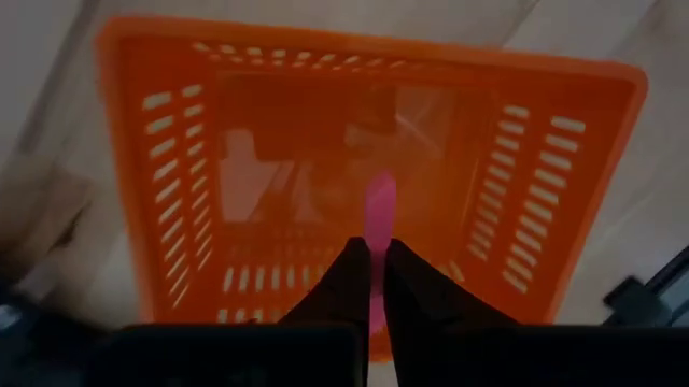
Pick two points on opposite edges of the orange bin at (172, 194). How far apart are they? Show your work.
True size ≈ 14.9 cm
Edges: (116, 169), (612, 171)
Apparent size = √((612 − 116)² + (171 − 169)²) = 496 px
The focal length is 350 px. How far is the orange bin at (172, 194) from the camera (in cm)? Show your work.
Distance from the camera = focal length × true size / apparent size = 350 × 14.9 / 496 = 10.5 cm
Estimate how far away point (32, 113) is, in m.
0.131
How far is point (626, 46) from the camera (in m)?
0.167
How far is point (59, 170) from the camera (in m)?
0.140
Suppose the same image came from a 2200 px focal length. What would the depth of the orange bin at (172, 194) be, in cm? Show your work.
Distance from the camera = focal length × true size / apparent size = 2200 × 14.9 / 496 = 66.1 cm
